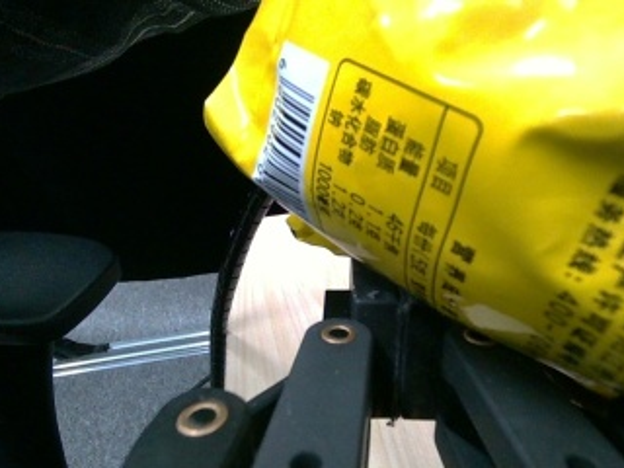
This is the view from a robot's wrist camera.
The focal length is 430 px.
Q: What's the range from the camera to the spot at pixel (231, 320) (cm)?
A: 29.6
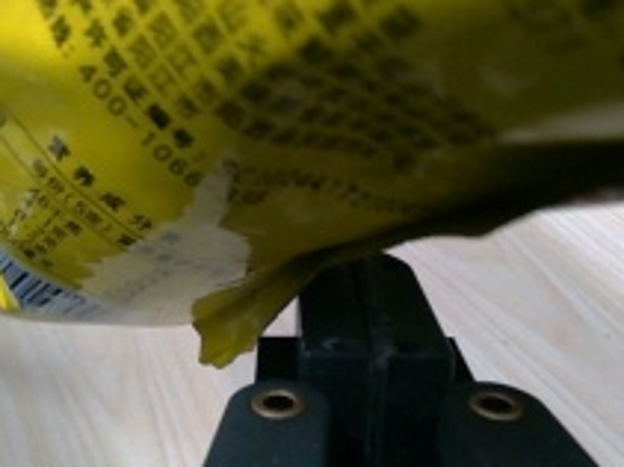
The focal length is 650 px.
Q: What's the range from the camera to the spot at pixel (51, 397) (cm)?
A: 23.8
